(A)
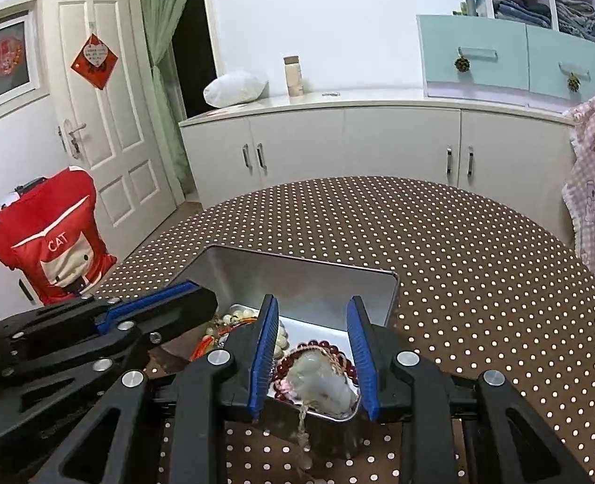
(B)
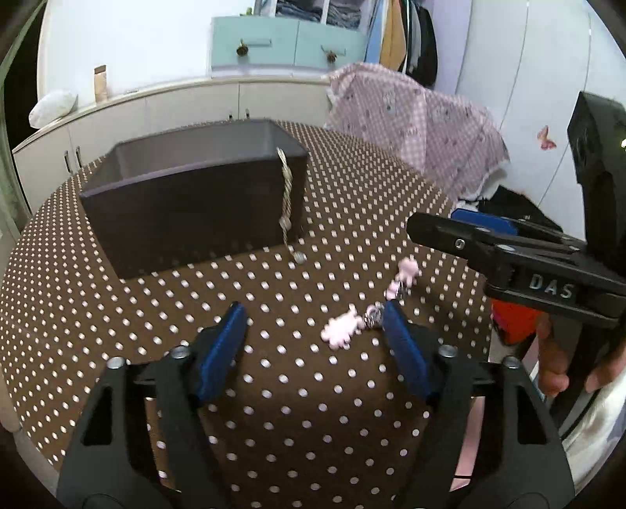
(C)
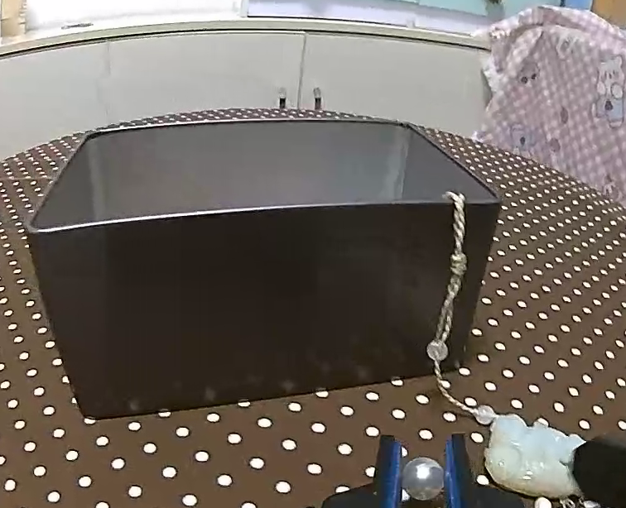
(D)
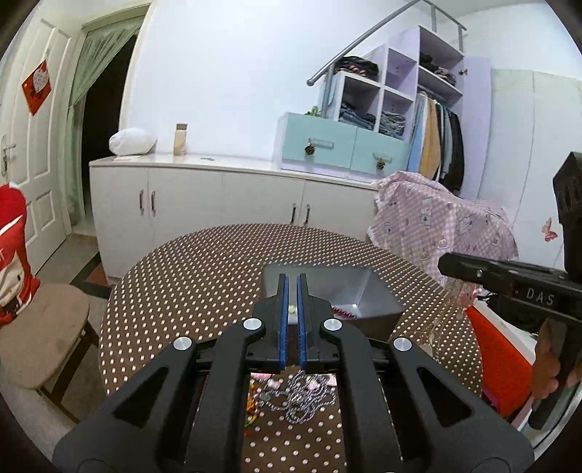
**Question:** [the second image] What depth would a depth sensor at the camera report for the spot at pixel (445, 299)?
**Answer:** Depth: 14.9 centimetres.

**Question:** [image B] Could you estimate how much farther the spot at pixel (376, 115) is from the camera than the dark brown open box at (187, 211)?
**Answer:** 70.1 centimetres behind.

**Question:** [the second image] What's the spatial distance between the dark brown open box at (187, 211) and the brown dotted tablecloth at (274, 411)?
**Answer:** Estimated: 11.1 centimetres.

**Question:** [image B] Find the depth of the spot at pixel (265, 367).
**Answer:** Roughly 10.4 centimetres.

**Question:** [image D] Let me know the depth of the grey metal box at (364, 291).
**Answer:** The depth is 28.2 centimetres.

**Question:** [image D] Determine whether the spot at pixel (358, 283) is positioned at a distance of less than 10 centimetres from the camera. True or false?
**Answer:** false

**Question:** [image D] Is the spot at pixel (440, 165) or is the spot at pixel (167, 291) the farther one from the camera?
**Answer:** Probably the spot at pixel (440, 165).

